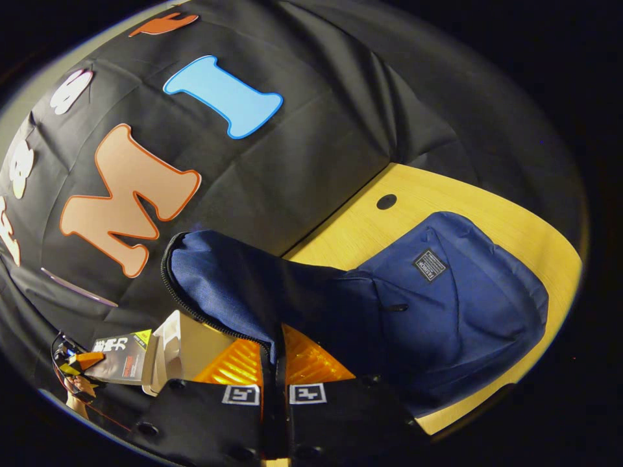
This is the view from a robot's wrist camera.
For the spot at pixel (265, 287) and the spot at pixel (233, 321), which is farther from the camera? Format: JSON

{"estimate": "spot at pixel (265, 287)"}

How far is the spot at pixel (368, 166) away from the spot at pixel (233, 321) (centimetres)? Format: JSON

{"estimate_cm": 61.3}

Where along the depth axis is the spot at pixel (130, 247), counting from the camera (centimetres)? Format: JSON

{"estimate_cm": 40.5}

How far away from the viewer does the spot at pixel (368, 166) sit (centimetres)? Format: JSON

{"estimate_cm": 59.2}

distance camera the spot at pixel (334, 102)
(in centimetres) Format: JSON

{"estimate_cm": 45.9}

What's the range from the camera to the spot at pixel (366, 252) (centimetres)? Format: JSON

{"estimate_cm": 46.7}

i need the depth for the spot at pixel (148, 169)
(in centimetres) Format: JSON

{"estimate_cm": 36.9}

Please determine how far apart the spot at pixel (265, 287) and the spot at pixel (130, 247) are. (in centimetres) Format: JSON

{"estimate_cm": 52.7}

